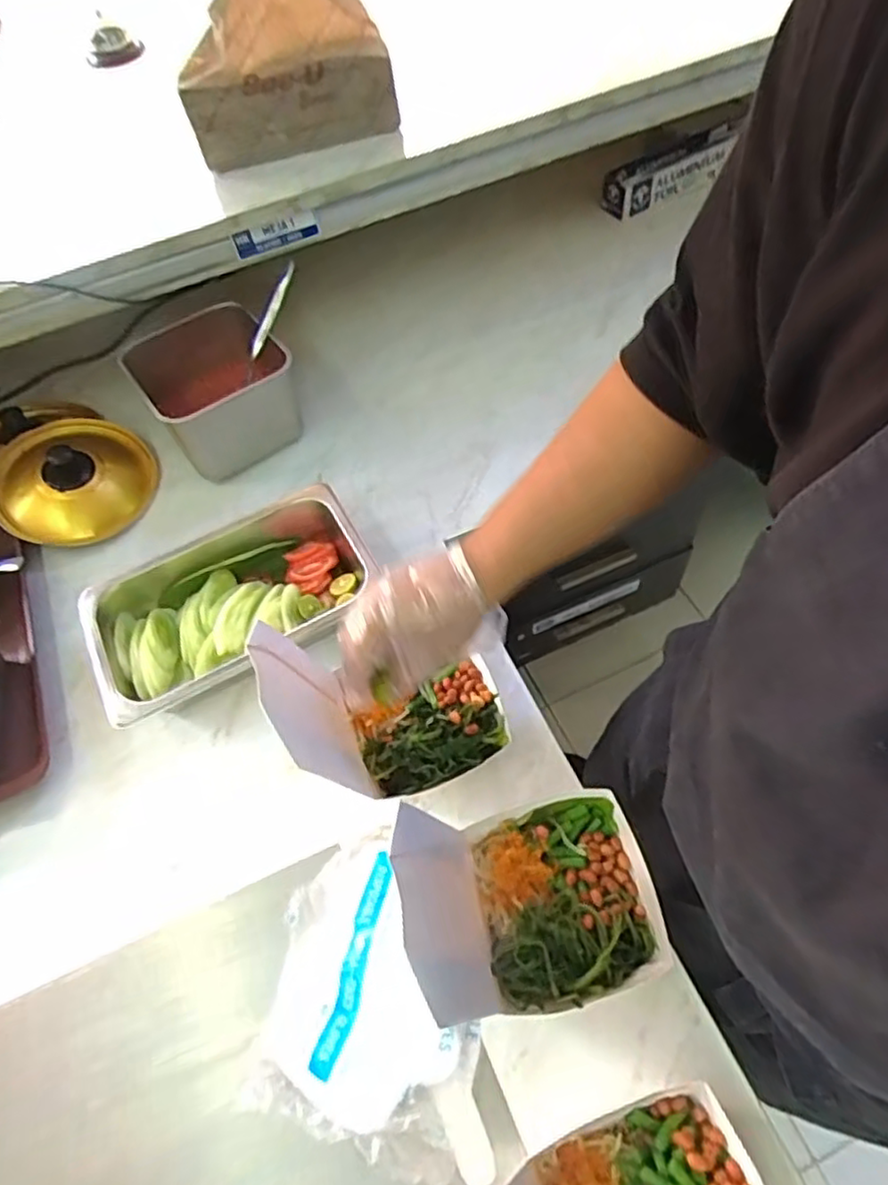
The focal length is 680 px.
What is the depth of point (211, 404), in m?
0.722
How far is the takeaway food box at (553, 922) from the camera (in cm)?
45.5
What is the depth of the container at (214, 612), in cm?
65.8
